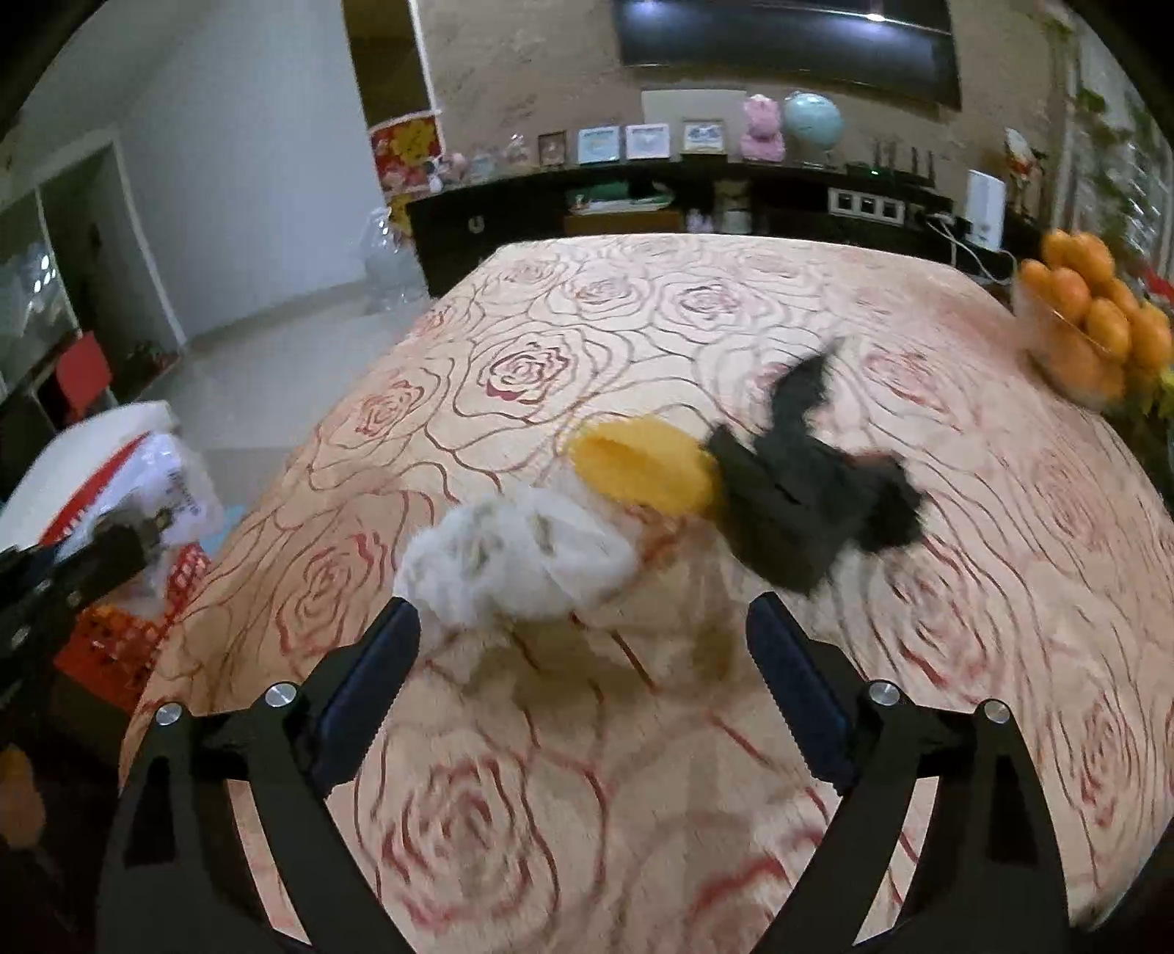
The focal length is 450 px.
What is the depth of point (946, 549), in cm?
14.9
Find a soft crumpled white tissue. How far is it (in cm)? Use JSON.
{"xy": [514, 561], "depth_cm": 13.2}
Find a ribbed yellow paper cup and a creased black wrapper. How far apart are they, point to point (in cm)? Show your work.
Ribbed yellow paper cup: at (639, 470), depth ≈ 13.2 cm
Creased black wrapper: at (808, 499), depth ≈ 12.2 cm
Difference in the image plane ≈ 5.1 cm
Depth difference = 13.2 − 12.2 = 1.0 cm
Distance = √(difference in the image plane² + depth difference²) = √(5.1² + 1.0²) = 5.2 cm
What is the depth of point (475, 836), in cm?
10.4
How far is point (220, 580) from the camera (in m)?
0.188
